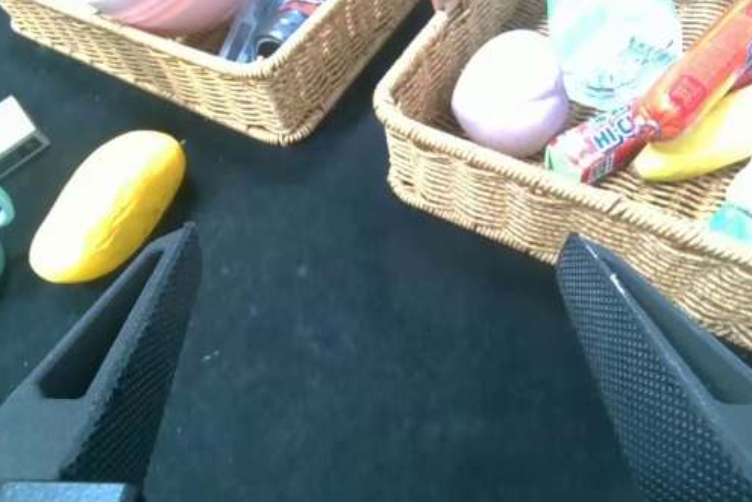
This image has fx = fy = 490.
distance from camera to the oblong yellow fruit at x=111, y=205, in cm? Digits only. 30.2
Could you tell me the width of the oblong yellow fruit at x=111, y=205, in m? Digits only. 0.059
